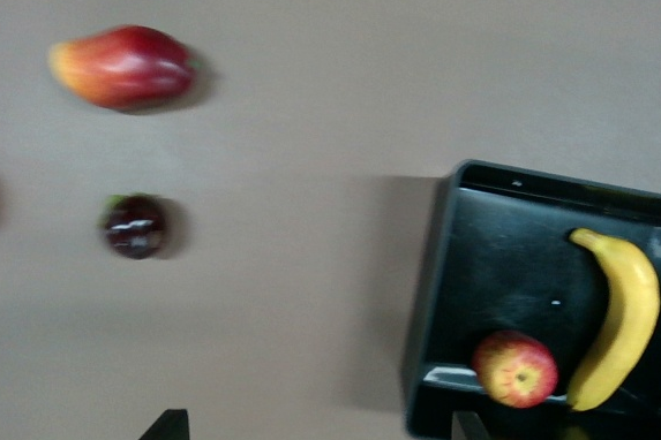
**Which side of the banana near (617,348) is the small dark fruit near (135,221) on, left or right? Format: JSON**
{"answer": "left"}

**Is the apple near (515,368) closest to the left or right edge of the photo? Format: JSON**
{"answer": "right"}

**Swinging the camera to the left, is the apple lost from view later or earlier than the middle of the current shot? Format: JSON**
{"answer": "earlier"}

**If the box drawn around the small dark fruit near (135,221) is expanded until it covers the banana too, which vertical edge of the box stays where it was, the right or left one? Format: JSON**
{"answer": "left"}

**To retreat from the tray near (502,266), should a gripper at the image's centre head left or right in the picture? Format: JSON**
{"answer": "left"}

